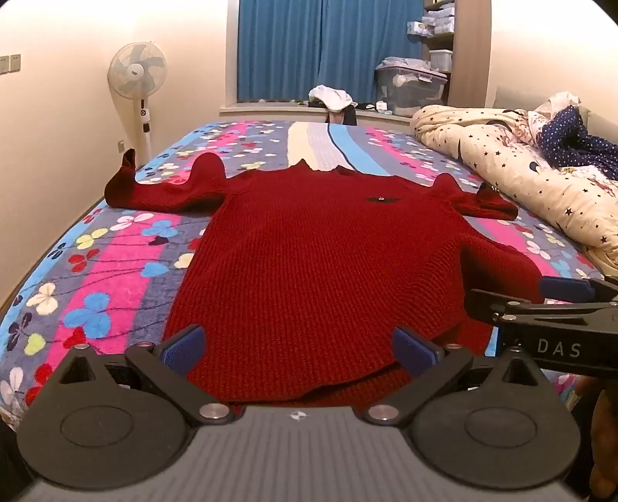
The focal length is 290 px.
<question>For this image, is the red knitted sweater seen at <317, 247> less than 20cm away from the camera?</question>
<answer>No.</answer>
<question>What's the distance between the point at <109, 161> and the flowered striped bedsheet seen at <116, 270> in centimetres?</question>
<answer>182.4</answer>
<question>Checking: how far is the flowered striped bedsheet seen at <116, 270> from my camera right now in centimetres?</question>
<answer>34.3</answer>
<question>The star-print quilt seen at <522, 162> — depth in centimetres?</question>
<answer>74.4</answer>
